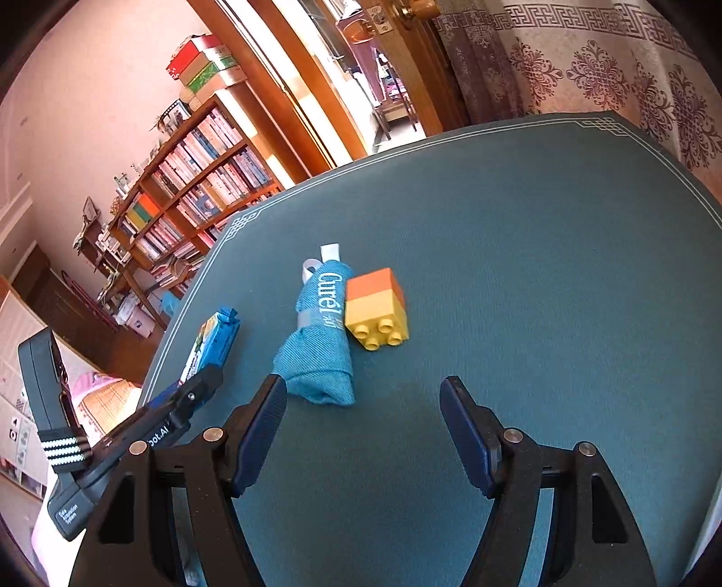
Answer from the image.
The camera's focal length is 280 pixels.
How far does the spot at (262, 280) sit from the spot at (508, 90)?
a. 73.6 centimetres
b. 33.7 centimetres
a
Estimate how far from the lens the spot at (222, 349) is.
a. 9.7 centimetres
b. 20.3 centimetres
b
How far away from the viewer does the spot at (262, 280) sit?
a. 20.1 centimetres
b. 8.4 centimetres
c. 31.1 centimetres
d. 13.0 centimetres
c
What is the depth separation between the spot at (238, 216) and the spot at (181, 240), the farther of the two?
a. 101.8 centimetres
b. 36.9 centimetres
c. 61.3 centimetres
a
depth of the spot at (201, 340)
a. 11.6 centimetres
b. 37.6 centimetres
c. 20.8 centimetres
c
